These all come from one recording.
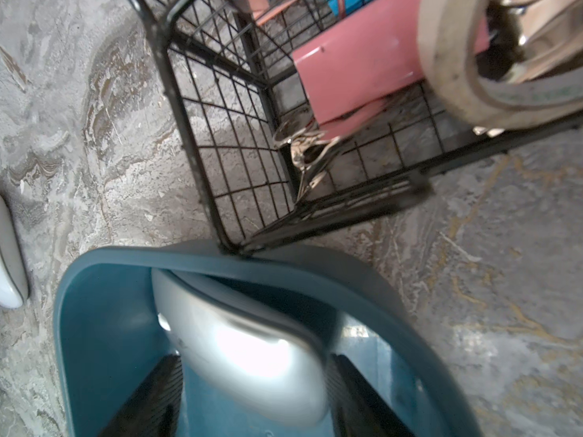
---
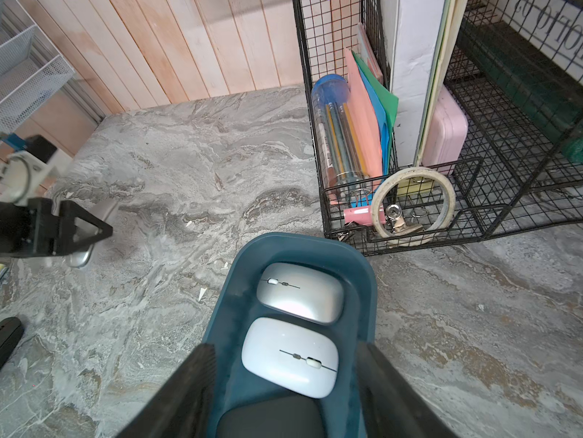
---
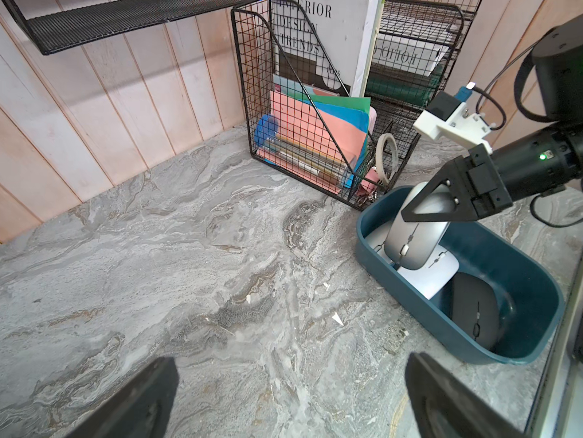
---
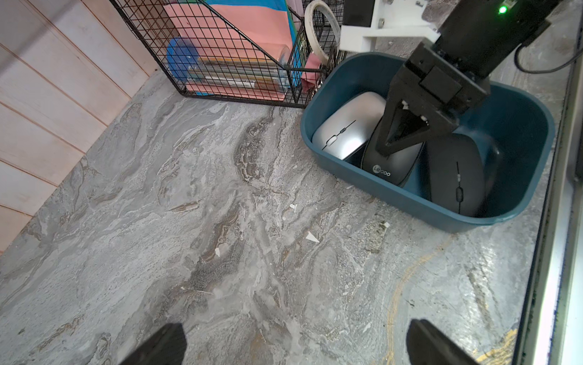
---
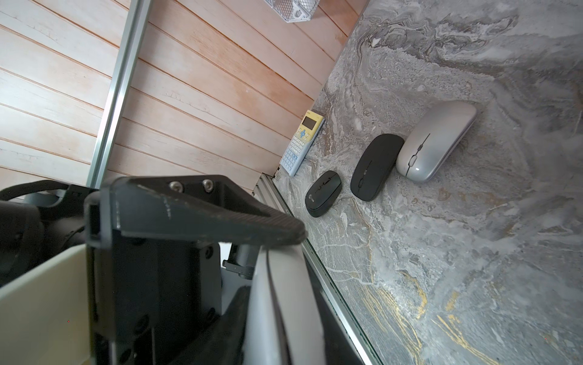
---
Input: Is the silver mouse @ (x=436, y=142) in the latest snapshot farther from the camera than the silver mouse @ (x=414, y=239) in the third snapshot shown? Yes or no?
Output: no
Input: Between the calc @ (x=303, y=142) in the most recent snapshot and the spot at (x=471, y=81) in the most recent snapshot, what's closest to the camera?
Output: spot at (x=471, y=81) in the most recent snapshot
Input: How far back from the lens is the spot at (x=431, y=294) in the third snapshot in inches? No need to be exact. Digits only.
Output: 13
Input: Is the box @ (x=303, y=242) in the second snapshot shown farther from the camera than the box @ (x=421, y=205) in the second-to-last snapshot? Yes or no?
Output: yes
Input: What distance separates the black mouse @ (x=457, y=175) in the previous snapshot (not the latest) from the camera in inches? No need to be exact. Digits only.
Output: 11
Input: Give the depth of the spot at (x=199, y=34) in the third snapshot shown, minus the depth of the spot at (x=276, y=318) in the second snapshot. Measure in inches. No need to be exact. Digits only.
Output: 8
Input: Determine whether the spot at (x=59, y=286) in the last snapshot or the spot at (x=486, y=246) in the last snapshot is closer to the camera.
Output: spot at (x=59, y=286) in the last snapshot
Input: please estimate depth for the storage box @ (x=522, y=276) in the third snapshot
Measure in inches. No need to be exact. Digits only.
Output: 13
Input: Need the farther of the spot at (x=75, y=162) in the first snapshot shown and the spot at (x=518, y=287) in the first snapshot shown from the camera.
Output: spot at (x=75, y=162) in the first snapshot shown
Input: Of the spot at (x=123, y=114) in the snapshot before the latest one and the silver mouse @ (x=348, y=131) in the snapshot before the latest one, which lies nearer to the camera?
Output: silver mouse @ (x=348, y=131) in the snapshot before the latest one
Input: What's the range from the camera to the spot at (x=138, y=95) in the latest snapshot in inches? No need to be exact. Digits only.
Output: 20
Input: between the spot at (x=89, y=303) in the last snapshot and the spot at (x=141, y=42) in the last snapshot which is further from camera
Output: spot at (x=141, y=42) in the last snapshot
